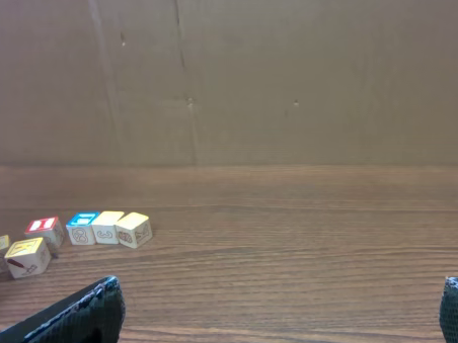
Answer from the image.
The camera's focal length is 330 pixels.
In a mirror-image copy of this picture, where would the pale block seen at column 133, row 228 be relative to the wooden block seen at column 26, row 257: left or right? left
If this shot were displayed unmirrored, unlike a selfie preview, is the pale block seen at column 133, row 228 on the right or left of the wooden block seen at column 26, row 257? right
